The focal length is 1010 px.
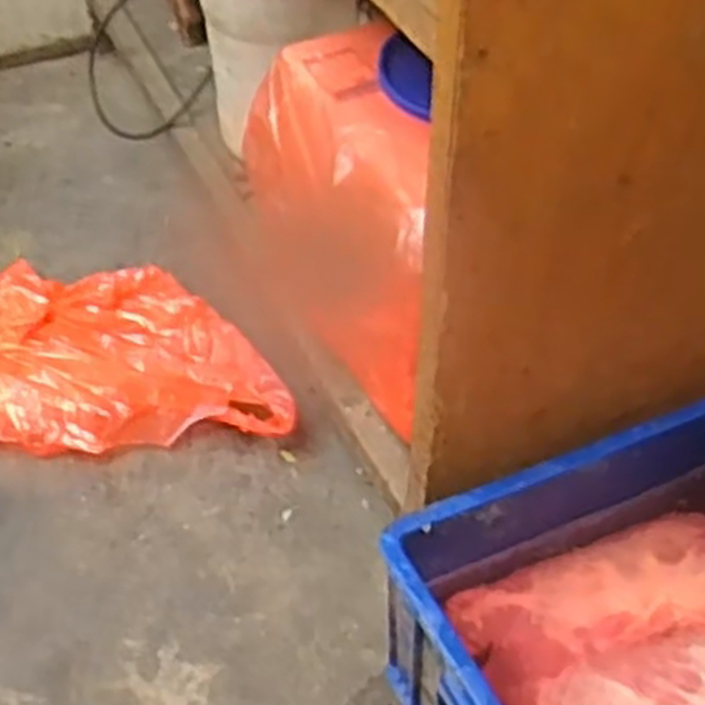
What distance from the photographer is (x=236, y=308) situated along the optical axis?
1.349m

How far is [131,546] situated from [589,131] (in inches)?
25.84

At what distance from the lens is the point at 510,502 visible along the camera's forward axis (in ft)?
2.767

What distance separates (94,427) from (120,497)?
0.088 m

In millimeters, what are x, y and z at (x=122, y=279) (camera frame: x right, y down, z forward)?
(-294, -89, 1294)

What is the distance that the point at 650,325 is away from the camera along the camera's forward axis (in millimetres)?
833

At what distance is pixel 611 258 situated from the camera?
74.9 cm

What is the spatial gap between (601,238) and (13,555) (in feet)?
2.249

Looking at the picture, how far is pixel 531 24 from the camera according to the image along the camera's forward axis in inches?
22.63

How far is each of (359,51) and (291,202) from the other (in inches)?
5.76

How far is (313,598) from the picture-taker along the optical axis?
1.019 m

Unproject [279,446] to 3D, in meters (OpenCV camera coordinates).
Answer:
(-0.084, 0.110, 1.150)

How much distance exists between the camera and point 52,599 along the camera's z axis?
100.6 centimetres

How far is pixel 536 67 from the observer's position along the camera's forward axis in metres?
0.595

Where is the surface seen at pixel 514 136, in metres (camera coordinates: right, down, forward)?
(0.096, -0.127, 0.624)

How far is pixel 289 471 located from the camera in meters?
1.126
